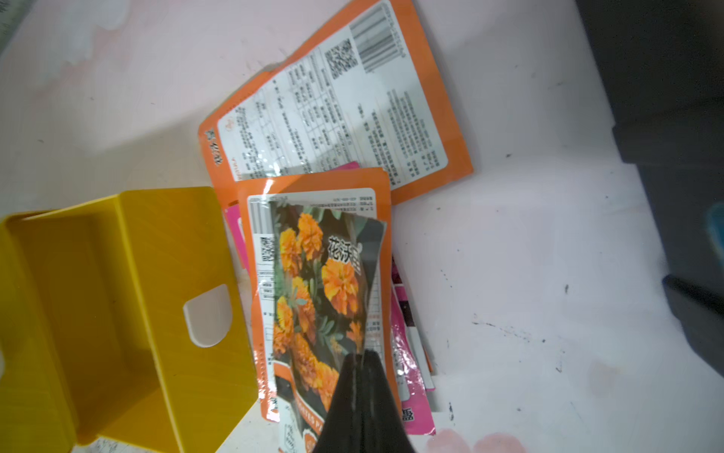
Can you tell how far the surface at (398,34) is from the camera?
A. 42.3 centimeters
B. 73.4 centimeters
C. 24.4 centimeters
D. 14.1 centimeters
Answer: D. 14.1 centimeters
The surface at (624,105) is less than 5 centimeters from camera, true?
A. Yes
B. No
Answer: B. No
I'd like the distance from the camera to the surface at (514,207).
A. 25.1 centimeters
B. 7.3 centimeters
C. 4.0 centimeters
D. 13.6 centimeters
Answer: D. 13.6 centimeters
How far from the camera would you say the surface at (551,253) is?
A. 6.9 centimeters
B. 13.3 centimeters
C. 25.8 centimeters
D. 3.5 centimeters
Answer: B. 13.3 centimeters
